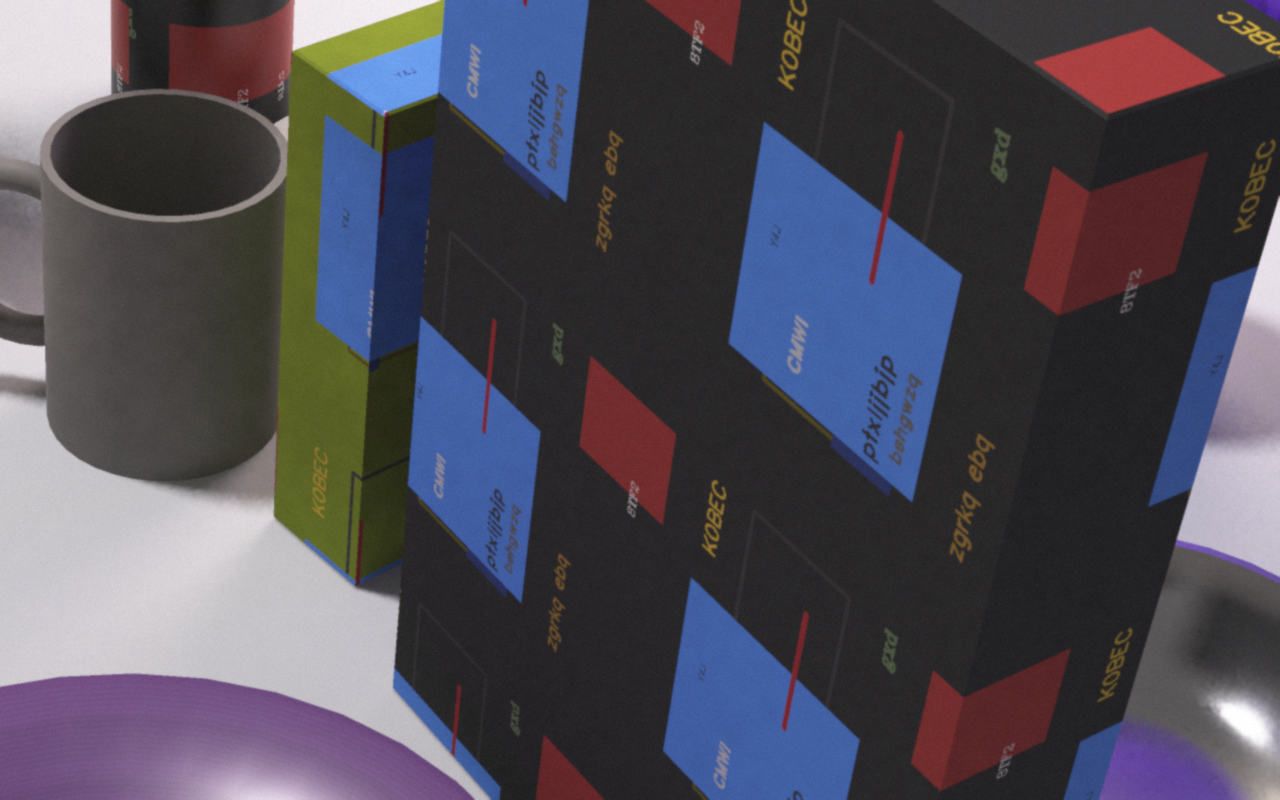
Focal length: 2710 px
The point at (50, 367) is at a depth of 0.846 m.
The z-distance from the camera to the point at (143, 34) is 0.964 m.
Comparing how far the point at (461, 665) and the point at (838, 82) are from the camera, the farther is the point at (461, 665).
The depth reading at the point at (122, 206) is 0.865 m.
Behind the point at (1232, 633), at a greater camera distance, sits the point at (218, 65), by 0.158 m.
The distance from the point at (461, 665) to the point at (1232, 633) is 0.236 m.
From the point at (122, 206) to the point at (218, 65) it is 0.119 m.
